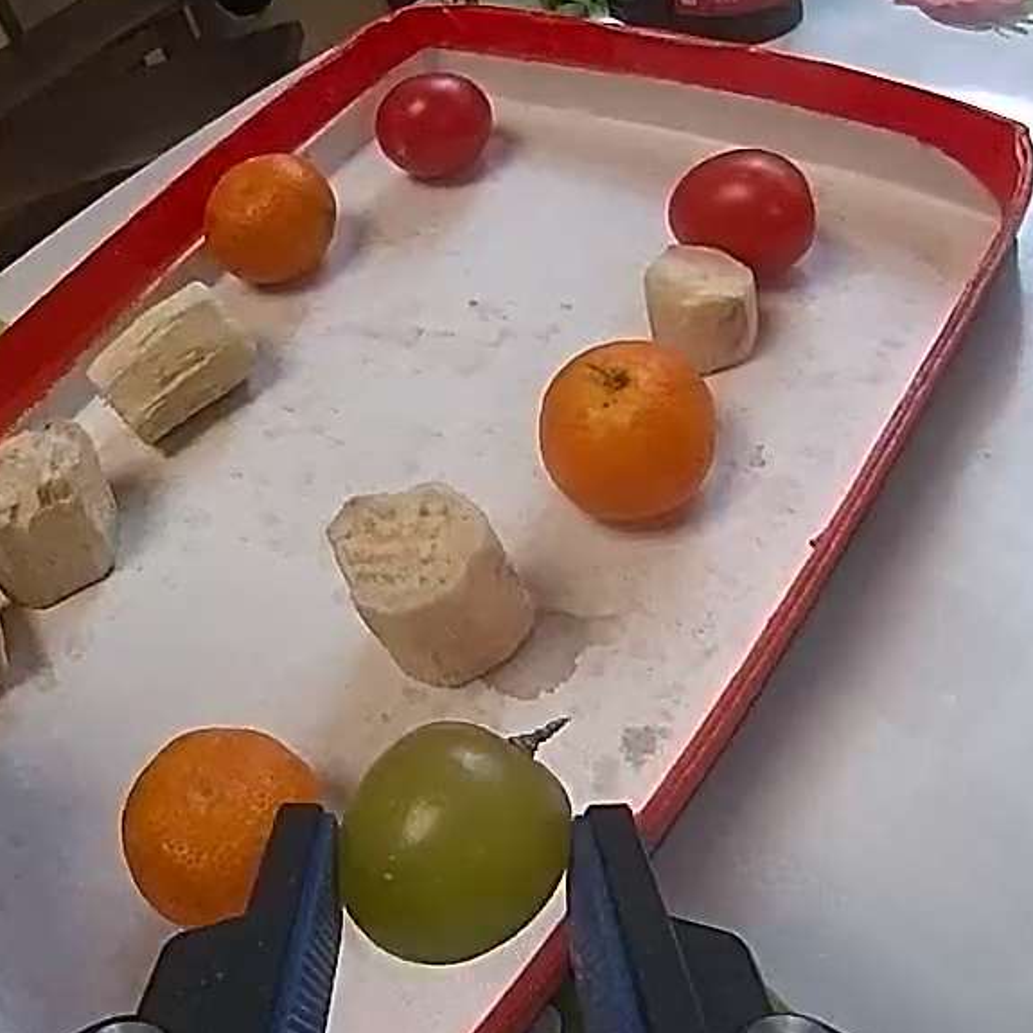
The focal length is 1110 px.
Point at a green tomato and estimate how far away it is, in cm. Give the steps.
Position in the image: (451, 836)
Edge pixels: (390, 950), (511, 742)
Size in the image = √((511 − 390)² + (950 − 742)²) = 241 px
True size ≈ 2.7 cm
Distance = focal length × true size ÷ size in the image = 1110 × 2.7 ÷ 241 = 12.4 cm
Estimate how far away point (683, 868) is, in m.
0.174
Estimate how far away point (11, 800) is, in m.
0.215
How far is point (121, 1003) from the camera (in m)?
0.181
